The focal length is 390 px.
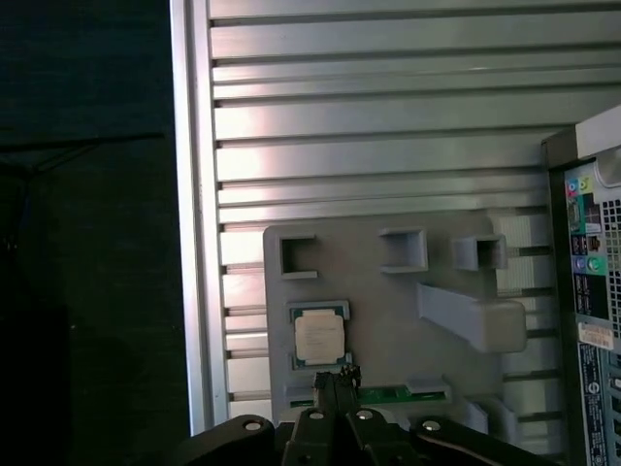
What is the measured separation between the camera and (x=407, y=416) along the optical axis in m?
0.35

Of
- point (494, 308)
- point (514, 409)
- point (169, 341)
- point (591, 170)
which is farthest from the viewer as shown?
point (169, 341)

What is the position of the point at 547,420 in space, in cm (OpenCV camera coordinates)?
(23.0, 17.6, 36.6)

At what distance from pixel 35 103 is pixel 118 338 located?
31.39 inches

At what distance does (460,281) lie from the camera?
362mm

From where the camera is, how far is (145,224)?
118.8 centimetres

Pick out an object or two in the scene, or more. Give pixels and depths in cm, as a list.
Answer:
- fixture [388,290]: 35.9 cm
- green memory stick [388,394]: 34.2 cm
- cpu [319,339]: 34.1 cm

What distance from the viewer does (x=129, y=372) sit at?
116.6cm

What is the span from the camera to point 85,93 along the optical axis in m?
1.22

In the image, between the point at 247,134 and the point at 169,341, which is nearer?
the point at 247,134

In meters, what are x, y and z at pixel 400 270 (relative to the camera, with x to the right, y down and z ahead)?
(0.076, 0.027, 0.320)

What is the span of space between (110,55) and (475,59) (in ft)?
4.08

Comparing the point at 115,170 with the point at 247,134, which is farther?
the point at 115,170

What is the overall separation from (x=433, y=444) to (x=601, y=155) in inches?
12.54

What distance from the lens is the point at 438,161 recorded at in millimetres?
370

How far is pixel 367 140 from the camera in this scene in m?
0.37

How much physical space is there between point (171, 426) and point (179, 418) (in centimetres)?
3.4

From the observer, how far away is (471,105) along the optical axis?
1.218 ft
